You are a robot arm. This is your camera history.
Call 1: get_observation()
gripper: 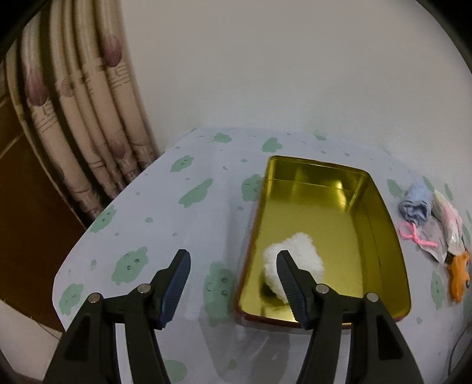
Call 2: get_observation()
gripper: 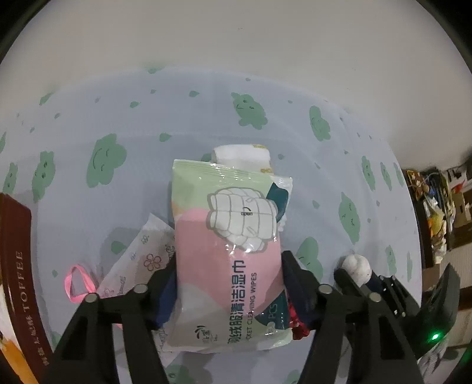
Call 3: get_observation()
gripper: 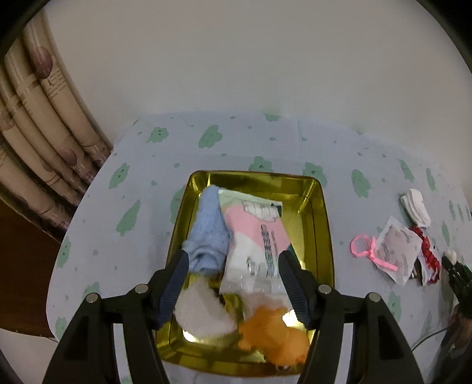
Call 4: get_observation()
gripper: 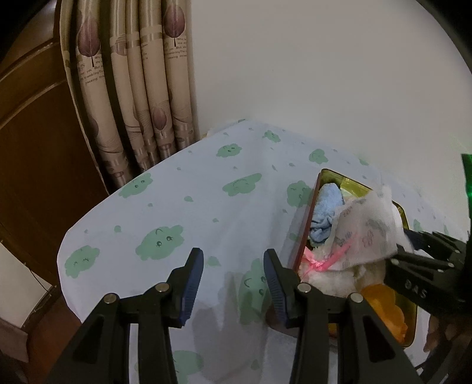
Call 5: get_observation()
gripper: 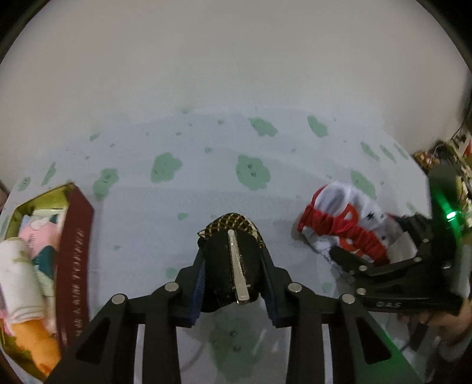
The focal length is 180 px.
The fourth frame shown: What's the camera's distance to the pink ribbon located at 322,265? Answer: approx. 148 mm
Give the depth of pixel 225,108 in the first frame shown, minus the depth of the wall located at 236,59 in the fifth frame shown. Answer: 223 mm
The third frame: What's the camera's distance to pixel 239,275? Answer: approx. 151 mm
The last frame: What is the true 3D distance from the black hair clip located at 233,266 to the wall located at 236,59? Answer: approx. 331 mm
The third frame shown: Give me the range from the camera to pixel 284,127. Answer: approx. 348 mm
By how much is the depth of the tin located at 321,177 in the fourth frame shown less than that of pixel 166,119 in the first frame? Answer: 324 mm
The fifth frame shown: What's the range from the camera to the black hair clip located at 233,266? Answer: approx. 92 mm
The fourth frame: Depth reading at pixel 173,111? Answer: approx. 592 mm
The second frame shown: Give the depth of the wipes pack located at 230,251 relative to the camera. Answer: approx. 99 mm
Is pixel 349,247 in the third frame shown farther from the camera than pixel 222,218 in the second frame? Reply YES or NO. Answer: YES
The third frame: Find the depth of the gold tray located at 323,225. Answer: approx. 199 mm
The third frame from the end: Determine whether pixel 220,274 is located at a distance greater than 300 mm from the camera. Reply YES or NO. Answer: NO
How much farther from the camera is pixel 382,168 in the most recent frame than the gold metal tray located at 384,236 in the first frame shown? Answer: 90 mm
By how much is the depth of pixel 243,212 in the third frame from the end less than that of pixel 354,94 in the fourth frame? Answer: 103 mm
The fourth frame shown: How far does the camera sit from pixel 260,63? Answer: approx. 395 mm
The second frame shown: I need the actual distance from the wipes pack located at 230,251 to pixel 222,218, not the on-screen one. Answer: approx. 19 mm
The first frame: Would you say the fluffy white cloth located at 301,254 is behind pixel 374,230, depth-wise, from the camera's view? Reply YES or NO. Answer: NO
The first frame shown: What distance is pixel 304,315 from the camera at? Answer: approx. 63 mm
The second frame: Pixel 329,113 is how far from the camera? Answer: approx. 267 mm
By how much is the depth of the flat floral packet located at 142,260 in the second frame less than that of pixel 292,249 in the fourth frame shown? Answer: 83 mm
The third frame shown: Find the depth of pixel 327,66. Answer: approx. 234 mm
